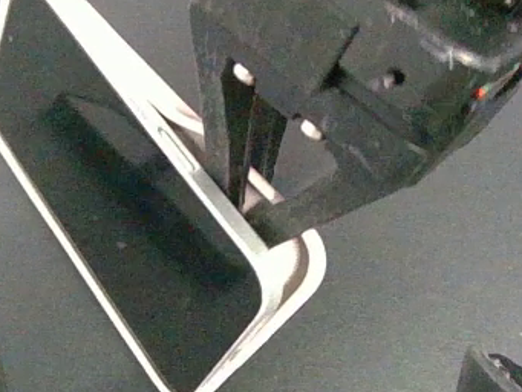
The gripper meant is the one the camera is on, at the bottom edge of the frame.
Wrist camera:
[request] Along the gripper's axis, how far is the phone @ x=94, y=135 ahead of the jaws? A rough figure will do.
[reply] 11 centimeters.
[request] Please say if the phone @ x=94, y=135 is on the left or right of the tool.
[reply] Left.
